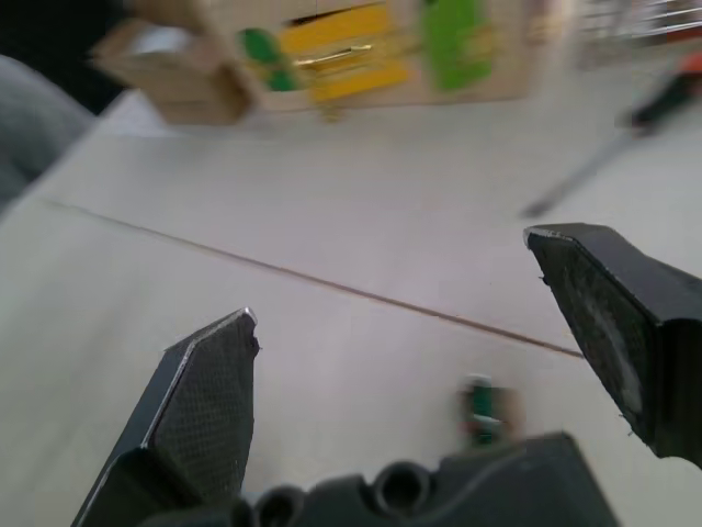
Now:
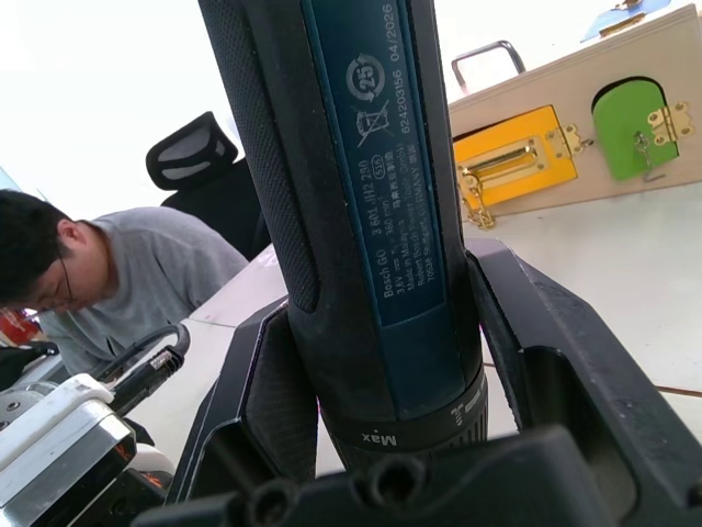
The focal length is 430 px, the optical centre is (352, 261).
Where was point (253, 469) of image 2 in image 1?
on the gripper
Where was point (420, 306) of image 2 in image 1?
moved
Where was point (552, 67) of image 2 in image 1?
out of view
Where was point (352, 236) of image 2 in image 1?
moved
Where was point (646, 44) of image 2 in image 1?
out of view
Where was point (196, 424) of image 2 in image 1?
on the gripper
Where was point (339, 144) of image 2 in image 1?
moved
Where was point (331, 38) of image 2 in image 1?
moved
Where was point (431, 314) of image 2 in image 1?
moved
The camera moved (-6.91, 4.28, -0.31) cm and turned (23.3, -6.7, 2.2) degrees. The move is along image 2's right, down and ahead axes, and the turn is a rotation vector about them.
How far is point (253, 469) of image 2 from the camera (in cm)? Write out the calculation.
Match in image 1: it moves with the camera, so can't triangulate
Estimated depth ~ 6.2 cm
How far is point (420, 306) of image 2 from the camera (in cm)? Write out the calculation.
Match in image 1: it moved, so can't triangulate
Estimated depth ~ 7.0 cm
